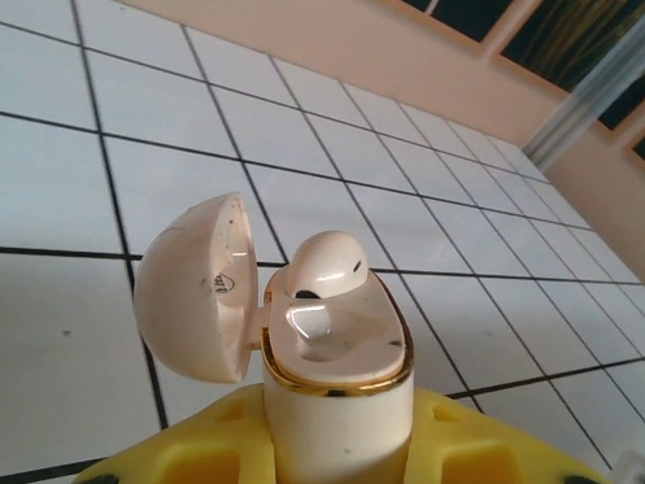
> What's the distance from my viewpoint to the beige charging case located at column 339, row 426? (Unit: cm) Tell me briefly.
Close to 6.6 centimeters.
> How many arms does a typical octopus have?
A typical octopus has eight arms.
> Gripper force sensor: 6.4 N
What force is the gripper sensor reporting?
The gripper force sensor reads 6.4 N.
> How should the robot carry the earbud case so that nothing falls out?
Keep it upright and grip gently.
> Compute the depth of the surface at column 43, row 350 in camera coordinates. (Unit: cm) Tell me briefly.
Close to 20.3 centimeters.
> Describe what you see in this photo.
A yellow gripper is holding an open, pale earbud case with a gold-coloured rim. One earbud sits inside and the other slot is empty. Behind it are white tiles with dark grout lines and a peach-coloured wall.
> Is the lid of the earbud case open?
Yes, it's open.
